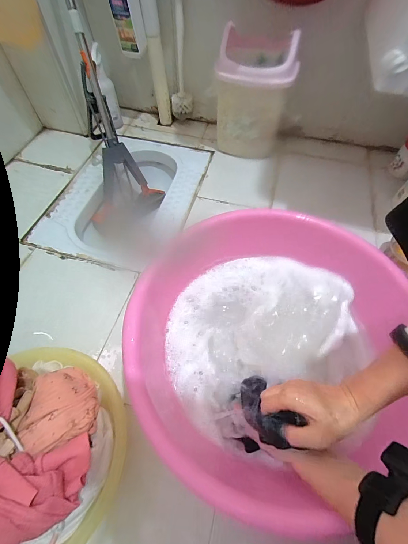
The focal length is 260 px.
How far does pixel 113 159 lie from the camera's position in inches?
31.81

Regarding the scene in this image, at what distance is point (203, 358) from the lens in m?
0.492

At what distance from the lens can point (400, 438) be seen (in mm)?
340

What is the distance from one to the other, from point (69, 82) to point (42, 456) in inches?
39.59

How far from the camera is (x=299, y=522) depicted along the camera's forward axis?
27.7 centimetres

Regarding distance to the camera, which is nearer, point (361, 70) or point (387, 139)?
point (361, 70)

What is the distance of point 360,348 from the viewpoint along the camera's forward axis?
1.686 feet

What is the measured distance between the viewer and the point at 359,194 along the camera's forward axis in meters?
0.875

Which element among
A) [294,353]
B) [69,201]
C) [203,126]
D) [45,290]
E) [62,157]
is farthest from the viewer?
[203,126]

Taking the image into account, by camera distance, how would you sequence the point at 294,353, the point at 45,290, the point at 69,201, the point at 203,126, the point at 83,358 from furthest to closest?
the point at 203,126
the point at 69,201
the point at 45,290
the point at 294,353
the point at 83,358

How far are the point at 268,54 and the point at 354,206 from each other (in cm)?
54.1

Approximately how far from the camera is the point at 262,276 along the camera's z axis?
59.3 centimetres

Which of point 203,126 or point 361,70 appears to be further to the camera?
point 203,126

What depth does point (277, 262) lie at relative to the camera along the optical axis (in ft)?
1.978

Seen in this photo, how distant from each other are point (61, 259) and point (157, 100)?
721mm

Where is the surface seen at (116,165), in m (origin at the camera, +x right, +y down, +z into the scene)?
(-0.281, -0.343, 0.826)

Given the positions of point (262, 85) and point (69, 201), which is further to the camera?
point (69, 201)

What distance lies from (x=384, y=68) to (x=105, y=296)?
2.306ft

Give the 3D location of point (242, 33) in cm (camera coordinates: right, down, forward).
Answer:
(15.3, -93.6, 100.5)

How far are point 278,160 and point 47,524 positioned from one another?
101.5 cm

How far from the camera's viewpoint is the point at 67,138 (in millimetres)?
910

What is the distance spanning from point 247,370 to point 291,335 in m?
0.117

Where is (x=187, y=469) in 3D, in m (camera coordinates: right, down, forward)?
(-0.020, 0.231, 0.299)
